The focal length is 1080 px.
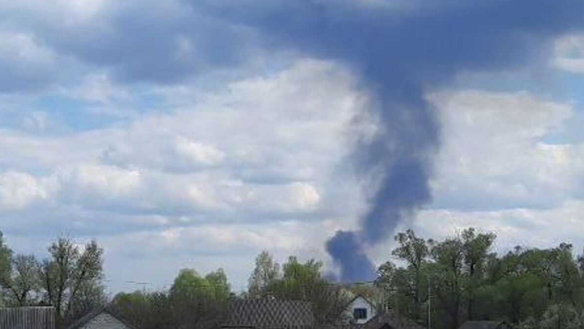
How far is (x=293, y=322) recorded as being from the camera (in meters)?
67.8

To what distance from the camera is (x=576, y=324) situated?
249 feet

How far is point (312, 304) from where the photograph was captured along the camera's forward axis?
2797 inches

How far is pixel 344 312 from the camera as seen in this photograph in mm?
78507

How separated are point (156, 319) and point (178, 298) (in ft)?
4.70

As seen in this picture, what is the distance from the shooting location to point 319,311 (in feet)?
228

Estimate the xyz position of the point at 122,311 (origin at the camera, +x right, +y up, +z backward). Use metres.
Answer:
(-9.72, -8.44, -62.74)

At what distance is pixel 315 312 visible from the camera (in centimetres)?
6889

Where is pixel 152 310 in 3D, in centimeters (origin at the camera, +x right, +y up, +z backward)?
(-669, -700, -5254)

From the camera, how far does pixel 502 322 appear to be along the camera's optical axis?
7495 cm

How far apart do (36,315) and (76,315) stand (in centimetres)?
1332

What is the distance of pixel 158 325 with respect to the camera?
5009 cm

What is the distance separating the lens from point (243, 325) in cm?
6544

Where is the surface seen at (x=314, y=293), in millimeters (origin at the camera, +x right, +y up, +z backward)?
(1531, -8930, -74842)

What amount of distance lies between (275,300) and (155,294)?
57.7ft

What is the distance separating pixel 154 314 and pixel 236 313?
17337 millimetres
